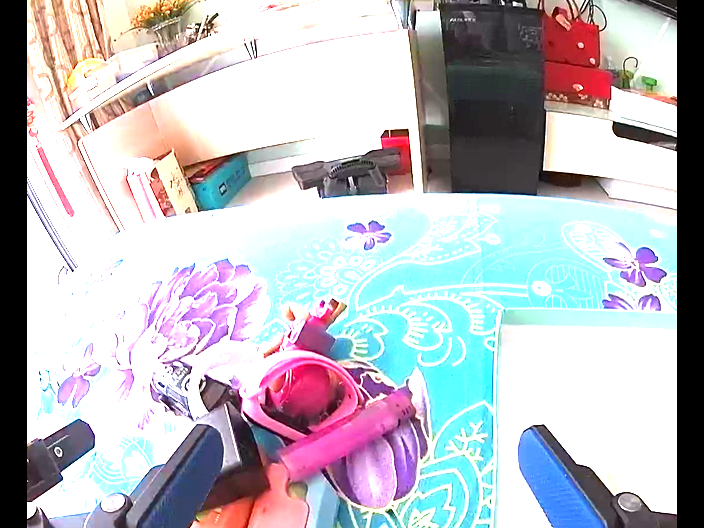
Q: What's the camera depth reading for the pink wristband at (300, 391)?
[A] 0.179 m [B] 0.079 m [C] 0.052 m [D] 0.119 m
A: A
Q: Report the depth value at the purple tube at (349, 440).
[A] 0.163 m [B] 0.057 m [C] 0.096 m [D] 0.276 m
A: A
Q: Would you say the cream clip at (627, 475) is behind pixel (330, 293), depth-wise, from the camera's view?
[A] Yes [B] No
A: B
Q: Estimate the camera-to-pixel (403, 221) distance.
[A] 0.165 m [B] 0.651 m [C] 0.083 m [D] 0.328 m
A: D
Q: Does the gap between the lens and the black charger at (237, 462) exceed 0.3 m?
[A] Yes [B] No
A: B
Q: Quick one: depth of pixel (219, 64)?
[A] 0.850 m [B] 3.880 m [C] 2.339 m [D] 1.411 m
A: D
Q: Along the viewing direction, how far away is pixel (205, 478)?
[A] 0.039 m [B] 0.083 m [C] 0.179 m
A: B
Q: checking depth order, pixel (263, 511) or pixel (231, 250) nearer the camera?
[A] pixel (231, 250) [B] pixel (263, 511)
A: B
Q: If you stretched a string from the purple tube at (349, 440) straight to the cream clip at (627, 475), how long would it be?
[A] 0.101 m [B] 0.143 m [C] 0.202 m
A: B
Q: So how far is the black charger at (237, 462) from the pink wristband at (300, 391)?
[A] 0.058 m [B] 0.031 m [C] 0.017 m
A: A
